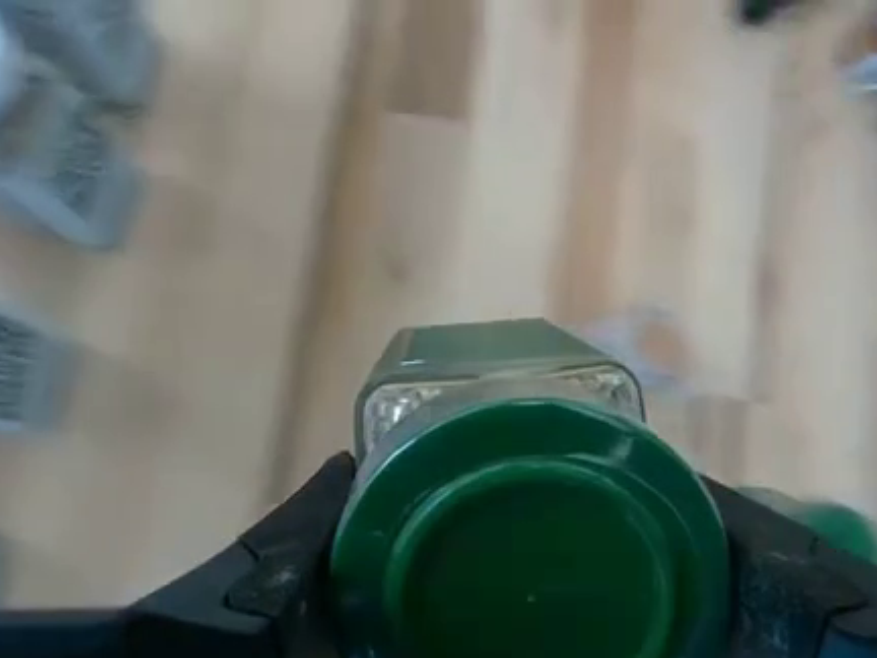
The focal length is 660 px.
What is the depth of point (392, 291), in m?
0.332
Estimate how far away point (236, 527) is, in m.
0.266
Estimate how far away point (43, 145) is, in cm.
20.8
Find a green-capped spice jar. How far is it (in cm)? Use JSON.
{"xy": [530, 571], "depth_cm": 7.3}
